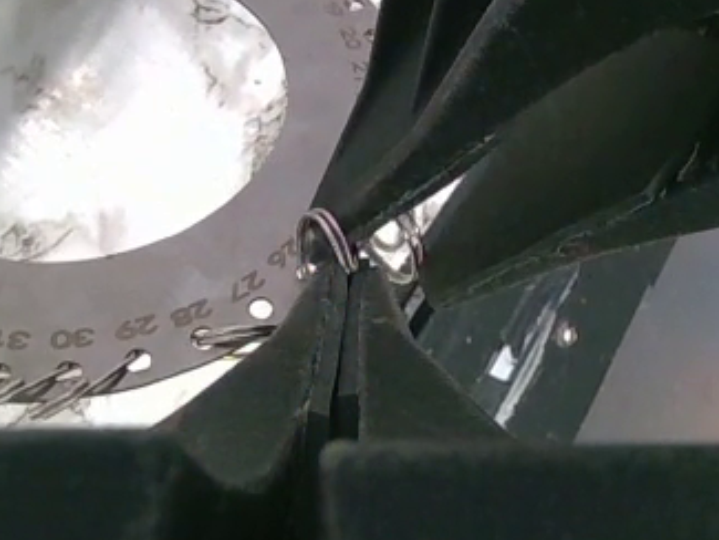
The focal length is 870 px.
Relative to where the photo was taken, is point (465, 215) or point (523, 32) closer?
point (523, 32)

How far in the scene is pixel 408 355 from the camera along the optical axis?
0.342 feet

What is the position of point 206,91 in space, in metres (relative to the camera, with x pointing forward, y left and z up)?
(0.268, 0.047, 0.056)

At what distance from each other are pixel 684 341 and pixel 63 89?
0.391m

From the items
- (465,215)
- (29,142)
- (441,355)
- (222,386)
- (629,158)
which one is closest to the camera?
(222,386)

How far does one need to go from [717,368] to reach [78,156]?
1.415ft

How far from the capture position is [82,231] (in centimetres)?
24.6

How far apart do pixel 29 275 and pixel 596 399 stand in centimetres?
34.0

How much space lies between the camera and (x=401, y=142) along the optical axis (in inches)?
5.21

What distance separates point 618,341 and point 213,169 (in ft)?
0.859

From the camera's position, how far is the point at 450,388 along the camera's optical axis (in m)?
0.093

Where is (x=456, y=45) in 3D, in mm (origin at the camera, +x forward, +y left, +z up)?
(127, -15, 34)

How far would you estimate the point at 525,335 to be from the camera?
1.307 ft

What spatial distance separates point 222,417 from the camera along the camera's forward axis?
0.086 m

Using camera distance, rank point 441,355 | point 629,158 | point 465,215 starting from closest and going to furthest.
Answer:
point 629,158 → point 465,215 → point 441,355

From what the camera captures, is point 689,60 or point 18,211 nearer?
point 689,60

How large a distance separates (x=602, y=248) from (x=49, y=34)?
6.52 inches

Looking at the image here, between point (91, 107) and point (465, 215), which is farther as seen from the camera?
point (91, 107)

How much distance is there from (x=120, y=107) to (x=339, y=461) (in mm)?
230

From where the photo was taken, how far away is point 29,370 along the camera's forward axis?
148mm

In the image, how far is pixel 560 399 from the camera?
41.7 cm

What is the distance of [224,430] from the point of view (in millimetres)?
82

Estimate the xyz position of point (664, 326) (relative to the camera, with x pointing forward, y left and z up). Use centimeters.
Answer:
(48.4, -17.1, -3.1)
